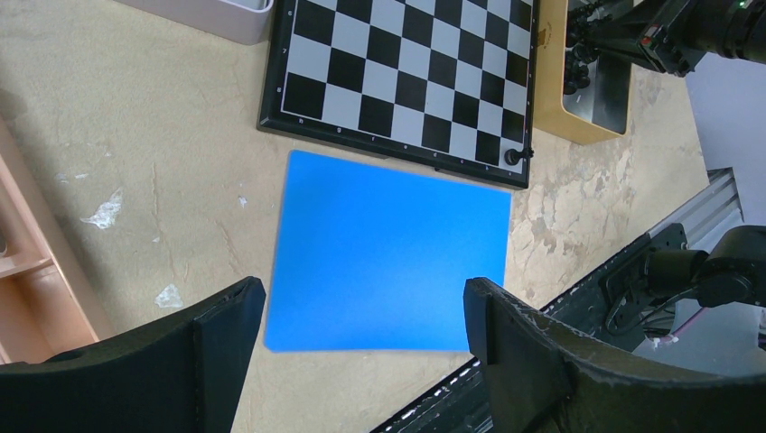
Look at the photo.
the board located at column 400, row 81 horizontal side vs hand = right
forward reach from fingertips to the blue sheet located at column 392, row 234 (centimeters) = 14.4
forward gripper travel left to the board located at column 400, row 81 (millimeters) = 243
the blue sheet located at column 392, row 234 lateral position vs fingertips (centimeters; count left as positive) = -1.1
